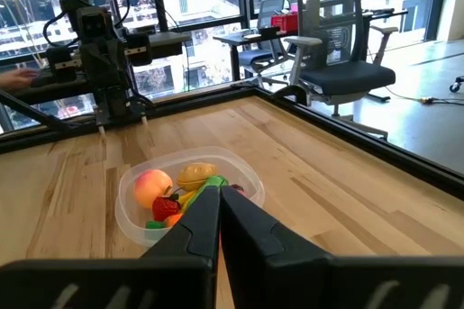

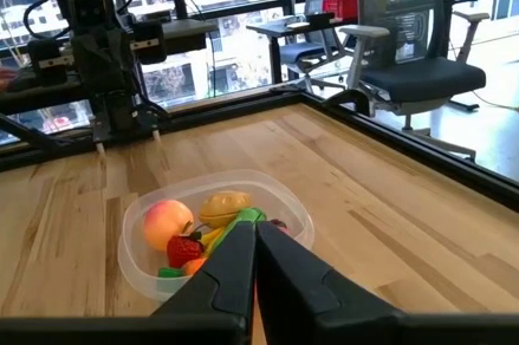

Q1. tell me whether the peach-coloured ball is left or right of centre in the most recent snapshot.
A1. left

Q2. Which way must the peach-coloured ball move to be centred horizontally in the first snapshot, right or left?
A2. right

